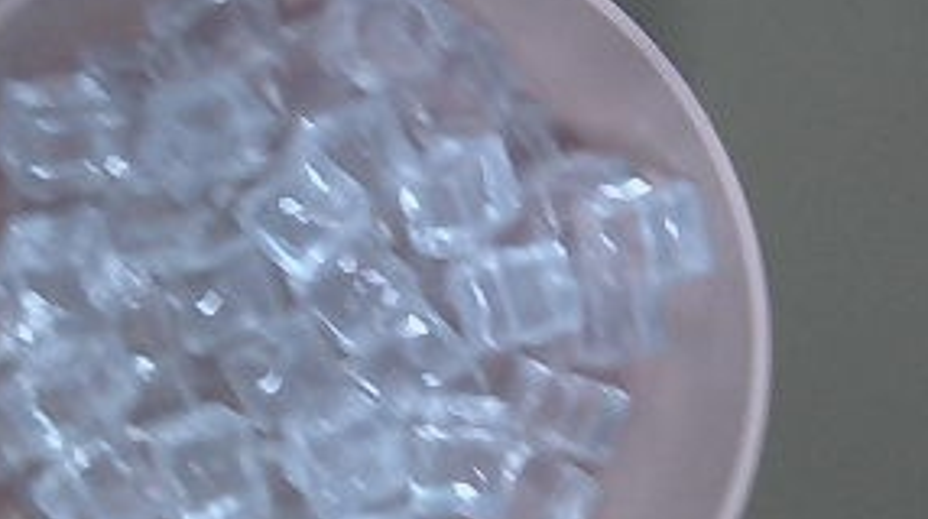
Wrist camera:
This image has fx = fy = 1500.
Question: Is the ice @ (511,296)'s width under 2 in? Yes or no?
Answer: yes

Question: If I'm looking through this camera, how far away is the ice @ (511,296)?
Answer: 14.0 in

